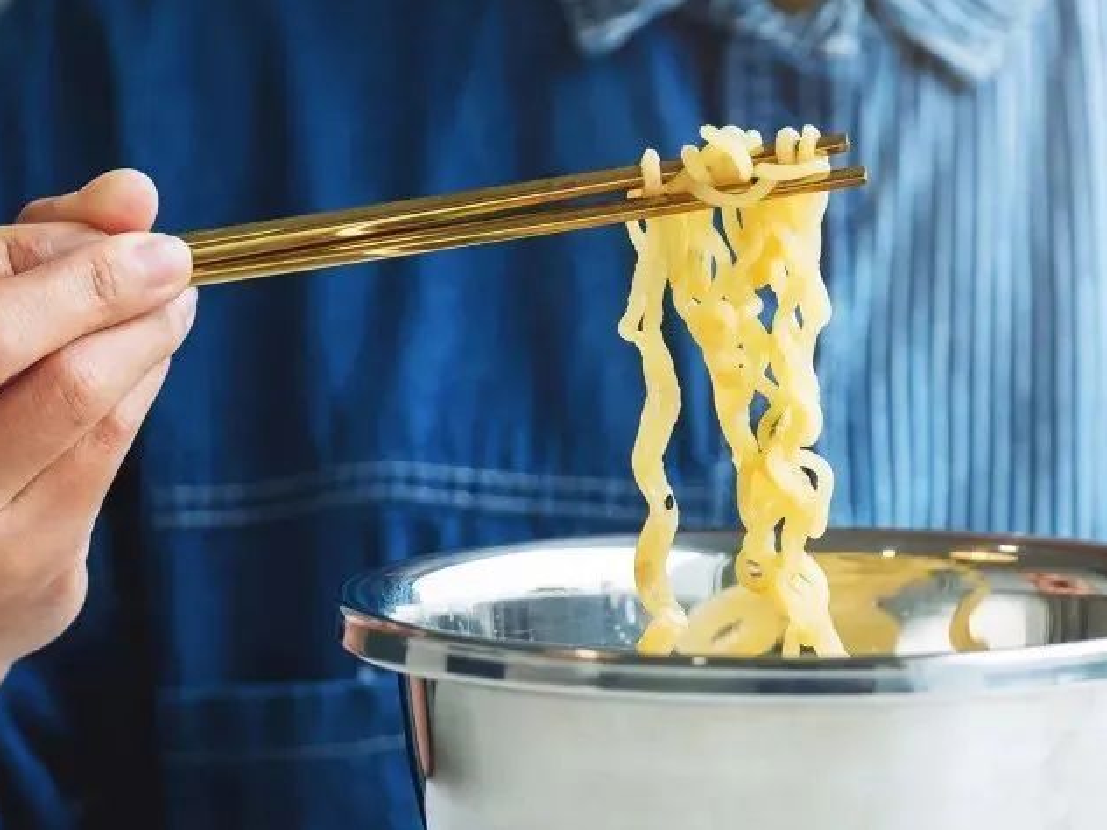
<question>Can I get the width of the noodle seen at (736,379)? Tell me briefly.</question>
<answer>Around 4.0 cm across.</answer>
<question>How far from the noodle seen at (736,379) is the chopsticks seen at (459,223)? Tell me briefly.</question>
<answer>Approximately 8.8 cm.</answer>
<question>ok so the chopsticks seen at (459,223) and the metal bowl rim, which one is further away from the camera in this shot
Tell me briefly.</question>
<answer>the chopsticks</answer>
